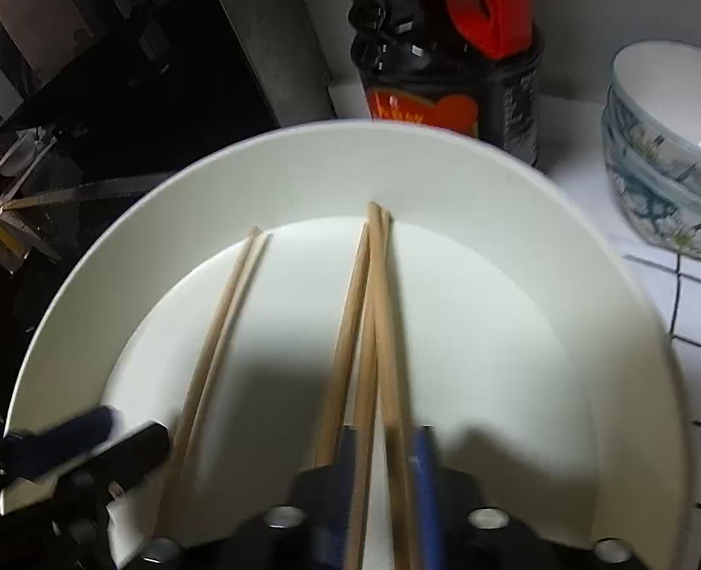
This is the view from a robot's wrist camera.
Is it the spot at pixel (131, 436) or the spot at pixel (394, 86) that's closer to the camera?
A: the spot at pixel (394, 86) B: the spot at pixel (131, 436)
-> B
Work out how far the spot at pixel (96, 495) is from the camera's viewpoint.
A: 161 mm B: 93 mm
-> B
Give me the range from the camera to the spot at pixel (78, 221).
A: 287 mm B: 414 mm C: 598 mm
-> B
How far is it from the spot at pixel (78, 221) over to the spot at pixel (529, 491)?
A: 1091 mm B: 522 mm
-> B
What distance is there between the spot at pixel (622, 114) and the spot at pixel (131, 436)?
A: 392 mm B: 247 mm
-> B
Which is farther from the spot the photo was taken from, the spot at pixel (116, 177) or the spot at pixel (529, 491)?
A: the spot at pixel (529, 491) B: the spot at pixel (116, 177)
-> B
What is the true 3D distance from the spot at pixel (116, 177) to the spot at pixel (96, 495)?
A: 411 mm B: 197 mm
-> A
